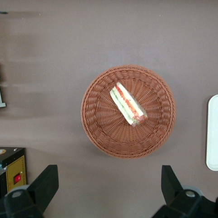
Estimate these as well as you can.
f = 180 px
[request] At what distance from the camera does the basket @ (97, 131) appear? Tell me briefly.
[reply] Looks like 0.587 m.
[request] Let me know the depth of the spot at pixel (31, 82). Answer in a sentence.
[reply] Its depth is about 0.620 m.
[request] how far the basket @ (97, 131) from the spot at pixel (203, 156)
Answer in a sentence.
[reply] They're about 0.379 m apart.
[request] Which lies at a shorter distance from the camera: the spot at pixel (31, 159) or the spot at pixel (34, 207)? Answer in a sentence.
[reply] The nearer one is the spot at pixel (34, 207).
[request] distance camera the spot at pixel (98, 130)
Tell me briefly.
[reply] Around 0.594 m.
[request] Could you estimate how far the spot at pixel (203, 156) is from the camera? Answer in a sentence.
[reply] The camera is 0.585 m from the spot at pixel (203, 156).
[request] What's the distance between the spot at pixel (73, 110) and the spot at pixel (34, 207)? Tell me briefly.
[reply] Estimated: 0.533 m.
